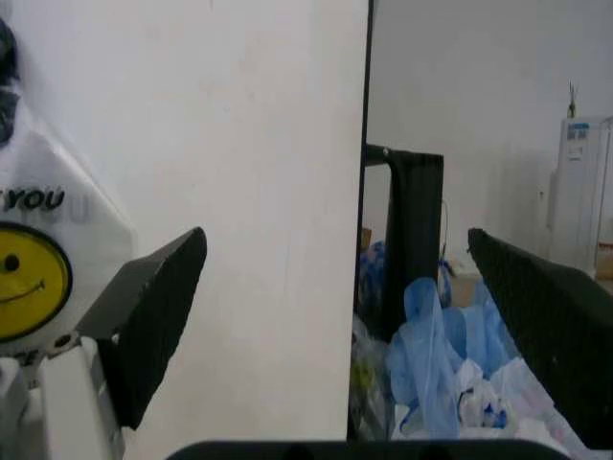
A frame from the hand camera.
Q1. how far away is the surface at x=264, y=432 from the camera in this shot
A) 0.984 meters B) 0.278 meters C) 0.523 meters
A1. C

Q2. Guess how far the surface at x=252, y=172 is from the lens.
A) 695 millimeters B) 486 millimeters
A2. B

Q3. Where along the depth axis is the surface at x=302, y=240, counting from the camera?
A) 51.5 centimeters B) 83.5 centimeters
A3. A

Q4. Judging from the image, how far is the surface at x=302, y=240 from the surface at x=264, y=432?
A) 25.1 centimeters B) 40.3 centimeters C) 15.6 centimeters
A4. A

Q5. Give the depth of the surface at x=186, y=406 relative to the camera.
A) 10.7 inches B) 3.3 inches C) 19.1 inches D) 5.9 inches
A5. C

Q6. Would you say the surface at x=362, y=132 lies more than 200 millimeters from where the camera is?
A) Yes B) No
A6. A

